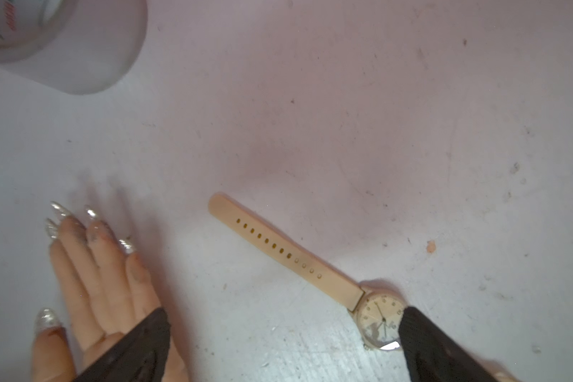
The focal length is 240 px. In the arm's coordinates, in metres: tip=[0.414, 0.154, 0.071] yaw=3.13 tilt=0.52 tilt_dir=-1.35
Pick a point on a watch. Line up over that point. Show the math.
Watch: pixel (284, 251)
Where the gripper would land: (303, 273)
Gap right in the image ≈ -0.013 m
Gap up in the image ≈ 0.013 m
Image right, in the arm's axes = (cos(yaw), sin(yaw)) = (cos(3.13), sin(3.13)) = (-1.000, 0.012)
Image up, in the arm's axes = (-sin(yaw), cos(yaw)) = (-0.012, -1.000)
Move = gap right × image right + gap up × image up = -0.013 × (-1.000, 0.012) + 0.013 × (-0.012, -1.000) = (0.013, -0.013) m
New position = tip + move = (0.414, 0.154) + (0.013, -0.013) = (0.427, 0.141) m
Distance to move = √(0.013² + (-0.013)²) = 0.018 m
Already lined up (within 0.02 m)? 0.018 < 0.02, so yes
